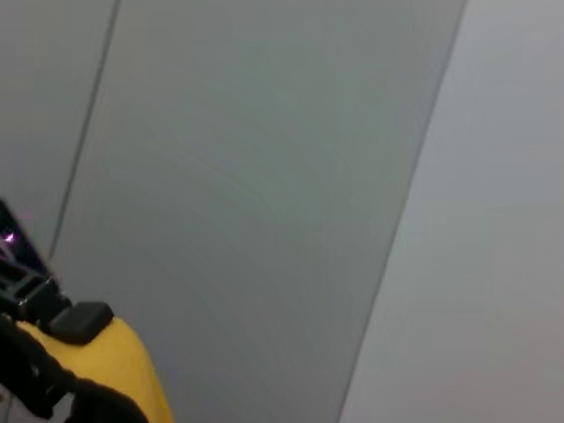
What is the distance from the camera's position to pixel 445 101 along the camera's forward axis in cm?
85.0

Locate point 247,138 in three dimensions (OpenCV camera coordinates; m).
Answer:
(-0.037, -0.079, 0.764)

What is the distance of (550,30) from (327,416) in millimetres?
505

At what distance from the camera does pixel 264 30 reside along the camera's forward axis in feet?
2.476

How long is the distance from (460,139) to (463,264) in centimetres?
14.5

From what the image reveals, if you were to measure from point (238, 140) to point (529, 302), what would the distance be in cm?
33.3

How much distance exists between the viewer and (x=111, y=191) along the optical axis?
71.3cm

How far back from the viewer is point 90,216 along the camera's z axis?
70.9 centimetres

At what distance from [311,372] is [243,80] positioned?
35.3cm

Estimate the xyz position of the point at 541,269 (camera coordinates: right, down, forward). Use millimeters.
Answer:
(247, 55, 694)

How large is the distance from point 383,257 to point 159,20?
384mm

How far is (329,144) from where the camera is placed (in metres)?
0.807

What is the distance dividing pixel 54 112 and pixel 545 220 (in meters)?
0.484

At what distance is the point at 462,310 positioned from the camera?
2.510 ft

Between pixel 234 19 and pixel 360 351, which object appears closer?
pixel 234 19

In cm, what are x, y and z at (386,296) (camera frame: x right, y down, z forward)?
(12.6, 10.2, 86.4)

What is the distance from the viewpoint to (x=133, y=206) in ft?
2.377

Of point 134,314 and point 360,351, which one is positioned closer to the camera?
point 134,314

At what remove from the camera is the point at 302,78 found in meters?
0.780

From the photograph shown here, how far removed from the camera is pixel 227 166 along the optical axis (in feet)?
2.492
